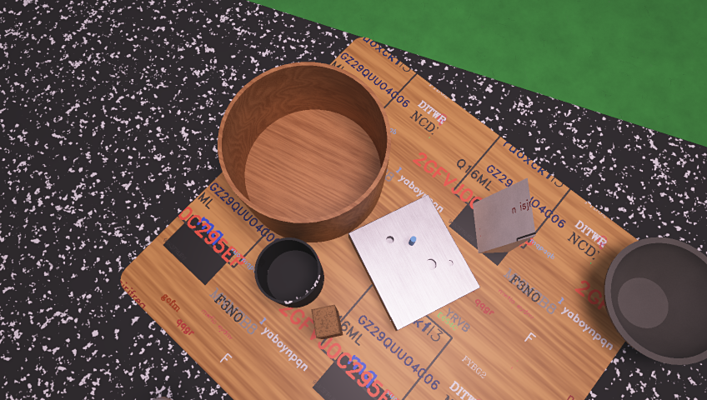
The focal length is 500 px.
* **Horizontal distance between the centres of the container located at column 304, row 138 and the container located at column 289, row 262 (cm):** 8.9
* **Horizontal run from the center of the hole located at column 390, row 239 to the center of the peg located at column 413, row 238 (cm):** 1.7
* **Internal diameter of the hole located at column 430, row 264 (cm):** 0.9
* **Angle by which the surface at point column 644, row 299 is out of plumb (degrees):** 90
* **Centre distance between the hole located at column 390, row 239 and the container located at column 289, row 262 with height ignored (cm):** 8.0
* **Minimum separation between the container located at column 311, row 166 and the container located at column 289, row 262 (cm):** 0.5
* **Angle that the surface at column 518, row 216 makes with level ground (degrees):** 69
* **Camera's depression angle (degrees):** 74
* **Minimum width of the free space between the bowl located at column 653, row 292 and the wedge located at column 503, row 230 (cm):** 6.3
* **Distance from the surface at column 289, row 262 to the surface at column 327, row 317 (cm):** 8.6
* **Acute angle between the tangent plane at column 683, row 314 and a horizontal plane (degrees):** 50
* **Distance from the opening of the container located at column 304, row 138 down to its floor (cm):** 7.0
